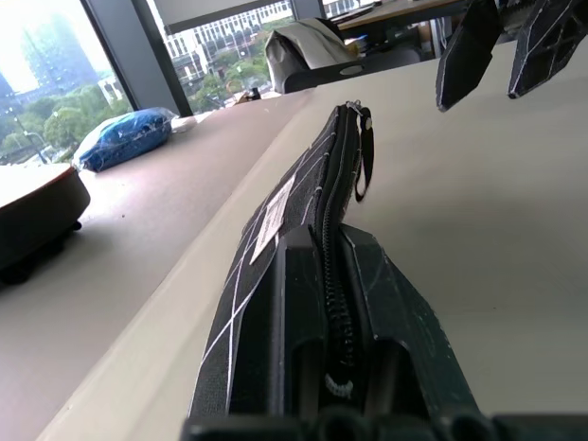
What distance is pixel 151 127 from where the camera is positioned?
0.617 metres

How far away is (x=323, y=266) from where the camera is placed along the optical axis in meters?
0.080

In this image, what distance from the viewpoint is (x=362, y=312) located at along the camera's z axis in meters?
0.065

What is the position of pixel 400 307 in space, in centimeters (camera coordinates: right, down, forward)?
(1.9, 1.5, 6.6)

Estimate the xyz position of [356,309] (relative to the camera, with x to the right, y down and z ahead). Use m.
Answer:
(0.011, 0.016, 0.067)

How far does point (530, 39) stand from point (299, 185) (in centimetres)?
14.3

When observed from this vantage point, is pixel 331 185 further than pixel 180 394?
No

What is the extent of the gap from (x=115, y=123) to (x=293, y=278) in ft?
2.164

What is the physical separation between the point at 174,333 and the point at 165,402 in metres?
0.048

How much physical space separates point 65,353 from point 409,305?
0.840 feet

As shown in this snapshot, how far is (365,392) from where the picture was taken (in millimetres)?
65

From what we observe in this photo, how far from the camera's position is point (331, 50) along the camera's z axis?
100.9cm

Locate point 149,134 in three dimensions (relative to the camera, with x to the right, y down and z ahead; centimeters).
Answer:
(-24.0, -14.2, 62.1)

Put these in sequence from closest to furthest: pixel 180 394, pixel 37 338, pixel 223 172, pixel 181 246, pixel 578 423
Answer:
1. pixel 578 423
2. pixel 180 394
3. pixel 37 338
4. pixel 181 246
5. pixel 223 172

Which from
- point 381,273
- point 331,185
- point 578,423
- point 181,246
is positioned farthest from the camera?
point 181,246

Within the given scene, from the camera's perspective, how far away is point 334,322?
6.9 centimetres

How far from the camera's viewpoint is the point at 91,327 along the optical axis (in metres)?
0.260

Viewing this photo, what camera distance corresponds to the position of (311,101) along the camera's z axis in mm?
611

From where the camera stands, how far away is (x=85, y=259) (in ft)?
1.153

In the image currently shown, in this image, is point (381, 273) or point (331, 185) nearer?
point (381, 273)

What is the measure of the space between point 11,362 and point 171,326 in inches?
4.60

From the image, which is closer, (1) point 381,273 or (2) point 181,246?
(1) point 381,273
